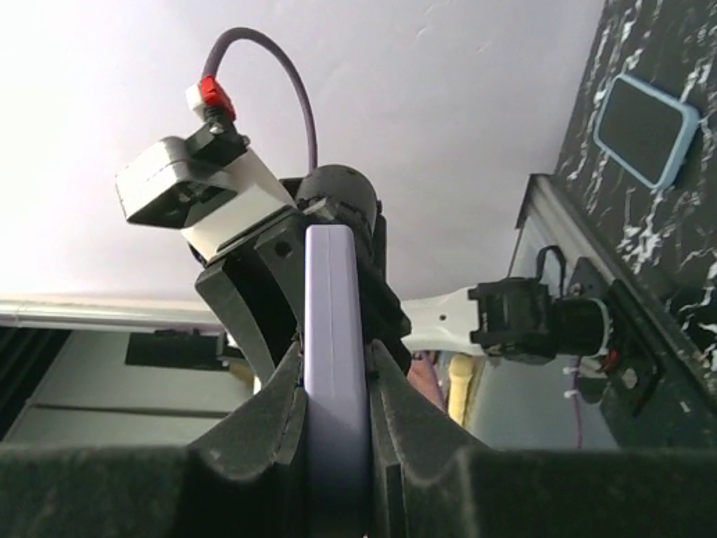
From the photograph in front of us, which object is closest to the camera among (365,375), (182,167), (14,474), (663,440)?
(14,474)

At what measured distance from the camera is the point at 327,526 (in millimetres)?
93

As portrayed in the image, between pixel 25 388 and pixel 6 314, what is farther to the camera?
pixel 25 388

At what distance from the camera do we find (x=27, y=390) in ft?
10.96

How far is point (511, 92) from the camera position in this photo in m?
0.75

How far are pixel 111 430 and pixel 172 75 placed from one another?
3.03 meters

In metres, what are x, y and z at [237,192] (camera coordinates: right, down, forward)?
(-0.056, -0.036, 0.254)

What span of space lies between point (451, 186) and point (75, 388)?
336.7cm

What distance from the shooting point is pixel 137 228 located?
86.8 centimetres

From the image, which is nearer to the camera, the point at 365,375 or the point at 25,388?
the point at 365,375

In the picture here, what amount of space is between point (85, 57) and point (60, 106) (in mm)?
84

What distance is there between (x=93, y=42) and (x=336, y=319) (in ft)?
2.48

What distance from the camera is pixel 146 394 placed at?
11.200 ft

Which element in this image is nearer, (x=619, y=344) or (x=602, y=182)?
(x=619, y=344)

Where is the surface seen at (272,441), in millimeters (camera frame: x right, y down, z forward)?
(-12, 25, 78)

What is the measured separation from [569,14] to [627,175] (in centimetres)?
25.5

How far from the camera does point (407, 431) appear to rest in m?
0.08

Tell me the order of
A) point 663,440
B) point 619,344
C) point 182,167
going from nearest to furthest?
point 182,167 → point 663,440 → point 619,344

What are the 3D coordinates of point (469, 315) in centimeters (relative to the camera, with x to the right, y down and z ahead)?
(11.5, 4.8, 56.6)

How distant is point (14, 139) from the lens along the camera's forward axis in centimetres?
78.3

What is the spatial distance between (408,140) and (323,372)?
721mm

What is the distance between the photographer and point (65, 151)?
2.604ft

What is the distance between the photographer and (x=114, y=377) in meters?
3.51
